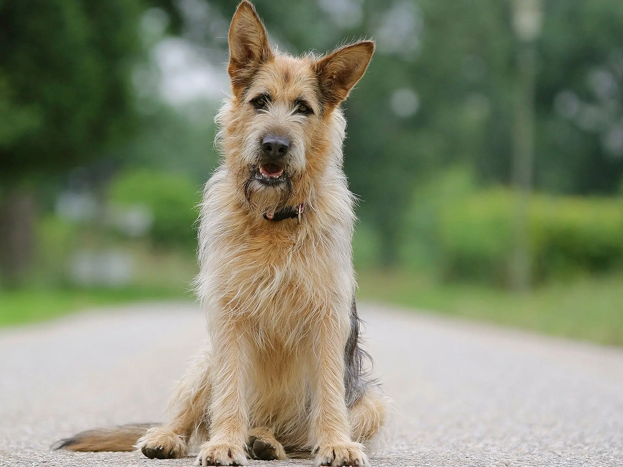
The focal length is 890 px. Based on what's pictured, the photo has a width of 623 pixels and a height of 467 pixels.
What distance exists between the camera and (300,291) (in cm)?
538

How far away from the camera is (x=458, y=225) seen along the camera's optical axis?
32832mm

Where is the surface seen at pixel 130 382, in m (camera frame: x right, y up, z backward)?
(-2.12, -1.75, -10.40)

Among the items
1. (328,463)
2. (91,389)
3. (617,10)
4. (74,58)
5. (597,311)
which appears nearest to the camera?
(328,463)

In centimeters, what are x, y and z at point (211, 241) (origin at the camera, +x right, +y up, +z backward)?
(-63, -5, -560)

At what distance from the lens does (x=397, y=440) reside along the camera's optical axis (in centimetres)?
681

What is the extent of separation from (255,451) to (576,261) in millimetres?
23568

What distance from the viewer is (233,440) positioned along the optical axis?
16.7 feet

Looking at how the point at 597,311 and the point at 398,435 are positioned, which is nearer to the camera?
the point at 398,435

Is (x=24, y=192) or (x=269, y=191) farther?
(x=24, y=192)

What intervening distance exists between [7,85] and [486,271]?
1661 cm

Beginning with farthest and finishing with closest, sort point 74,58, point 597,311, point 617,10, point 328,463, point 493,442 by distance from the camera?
point 617,10, point 74,58, point 597,311, point 493,442, point 328,463

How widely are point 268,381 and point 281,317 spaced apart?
1.67ft

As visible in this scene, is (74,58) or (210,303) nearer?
(210,303)

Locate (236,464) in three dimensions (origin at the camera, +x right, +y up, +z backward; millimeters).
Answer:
(-421, -1289, -4973)

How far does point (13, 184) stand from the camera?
1164 inches

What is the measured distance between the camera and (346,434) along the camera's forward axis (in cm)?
521

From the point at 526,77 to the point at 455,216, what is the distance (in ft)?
21.3

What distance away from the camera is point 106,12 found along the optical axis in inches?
1141

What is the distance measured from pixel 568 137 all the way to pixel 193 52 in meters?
21.1

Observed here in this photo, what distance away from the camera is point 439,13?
150ft

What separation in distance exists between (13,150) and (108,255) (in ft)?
42.1

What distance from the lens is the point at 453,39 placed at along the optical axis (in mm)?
45873
